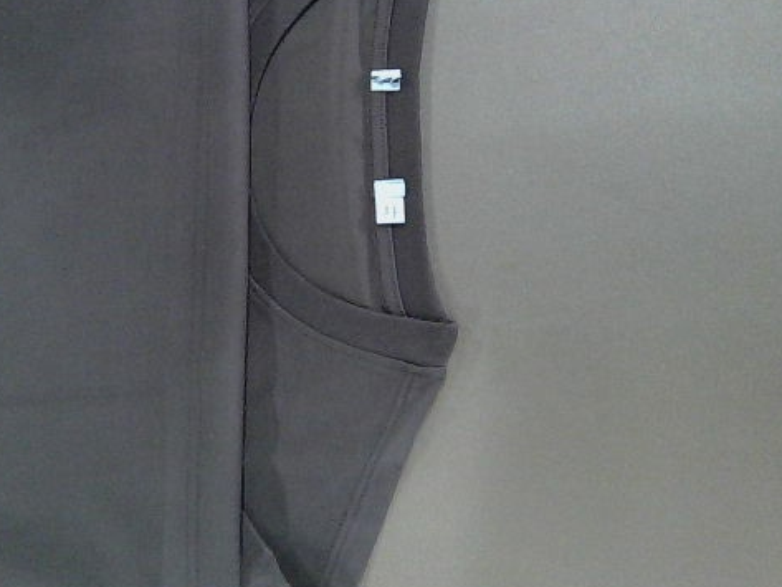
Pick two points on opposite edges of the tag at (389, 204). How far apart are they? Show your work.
Physical span ≈ 1.9 cm
Edge pixels: (389, 179), (389, 224)
Span in the image = 224 − 179 = 45 px
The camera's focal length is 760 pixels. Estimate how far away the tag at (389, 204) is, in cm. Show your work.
Distance from the camera = focal length × physical span / span in the image = 760 × 1.9 / 45 = 32.1 cm
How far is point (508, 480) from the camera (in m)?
0.30
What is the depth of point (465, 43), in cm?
32.7
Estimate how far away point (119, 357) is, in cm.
35.2
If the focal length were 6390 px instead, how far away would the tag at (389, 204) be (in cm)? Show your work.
Distance from the camera = focal length × physical span / span in the image = 6390 × 1.9 / 45 = 269.8 cm
